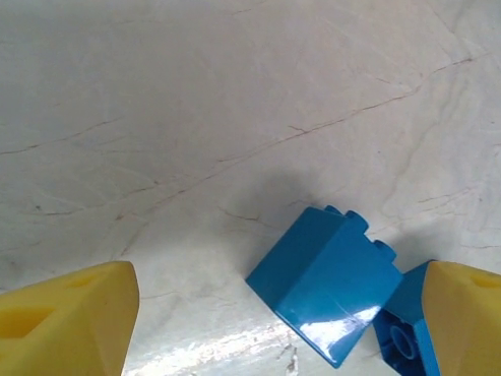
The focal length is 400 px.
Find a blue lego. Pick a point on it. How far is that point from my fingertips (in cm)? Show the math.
Where the fingertips would meet: at (281, 284), depth ≈ 9.3 cm
Blue lego: at (325, 278), depth ≈ 12.7 cm
Ahead = object depth - fingertip depth = 12.7 - 9.3 = 3.4 cm
Right of the fingertips ≈ 1.5 cm
Down from the fingertips ≈ 1.1 cm
Total distance = √(ahead² + right² + down²) = √(3.4² + 1.5² + 1.1²) = 3.9 cm
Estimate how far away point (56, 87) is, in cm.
13.1
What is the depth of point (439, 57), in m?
0.188
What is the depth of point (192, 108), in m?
0.147
